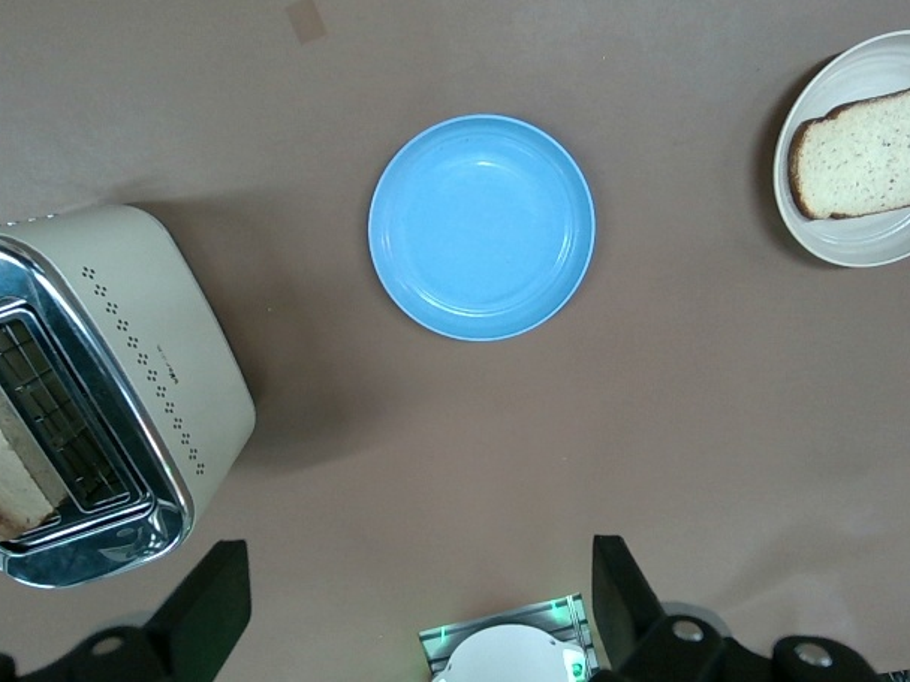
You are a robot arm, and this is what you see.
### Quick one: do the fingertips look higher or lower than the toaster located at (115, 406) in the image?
Lower

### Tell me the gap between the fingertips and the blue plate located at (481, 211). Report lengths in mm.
Roughly 392 millimetres

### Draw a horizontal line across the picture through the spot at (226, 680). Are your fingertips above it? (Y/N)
Y

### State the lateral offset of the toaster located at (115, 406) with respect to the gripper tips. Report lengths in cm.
Left 21.5 centimetres

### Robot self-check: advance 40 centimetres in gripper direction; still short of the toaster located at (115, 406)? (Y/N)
N

